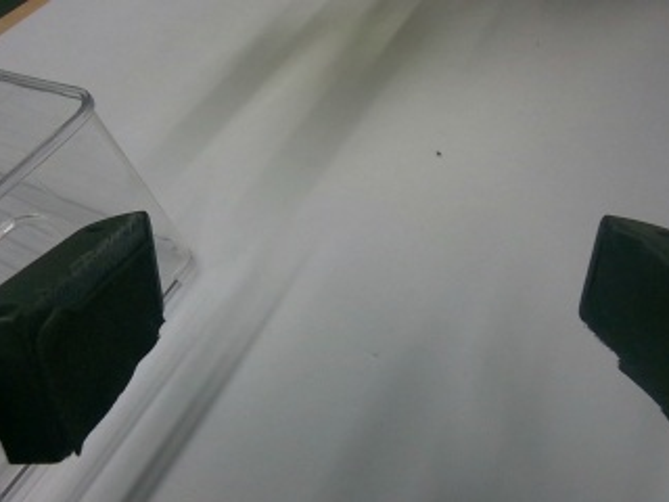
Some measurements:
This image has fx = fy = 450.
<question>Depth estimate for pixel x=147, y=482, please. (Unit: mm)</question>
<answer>137mm.</answer>
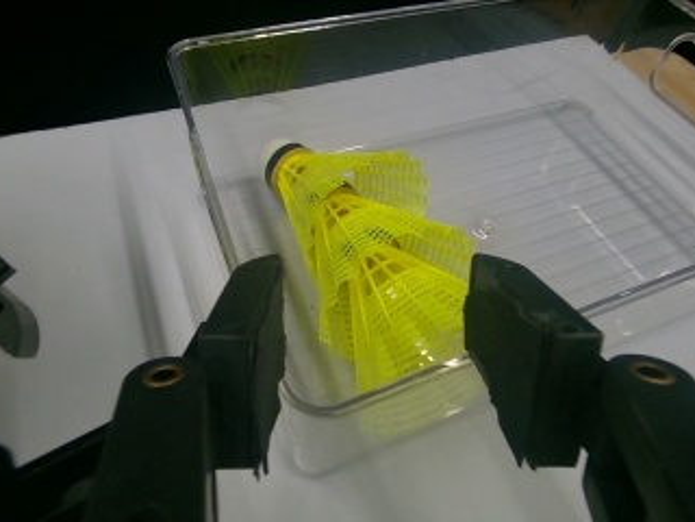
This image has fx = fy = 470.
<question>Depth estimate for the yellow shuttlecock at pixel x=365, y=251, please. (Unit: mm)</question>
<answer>165mm.</answer>
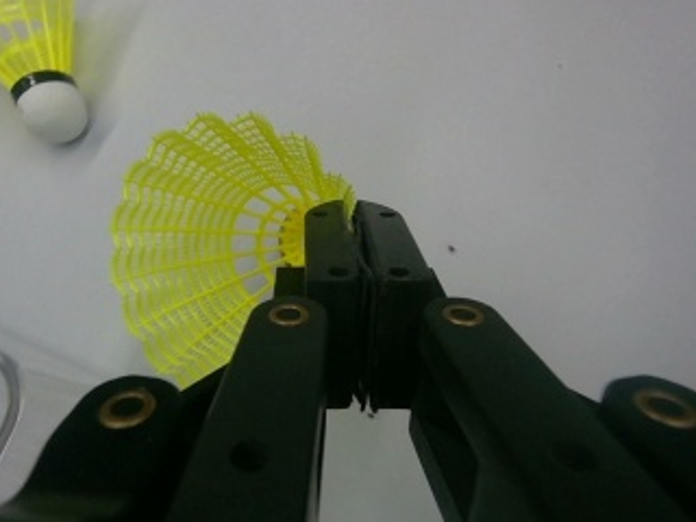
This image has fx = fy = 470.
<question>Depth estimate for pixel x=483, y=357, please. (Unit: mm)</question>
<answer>69mm.</answer>
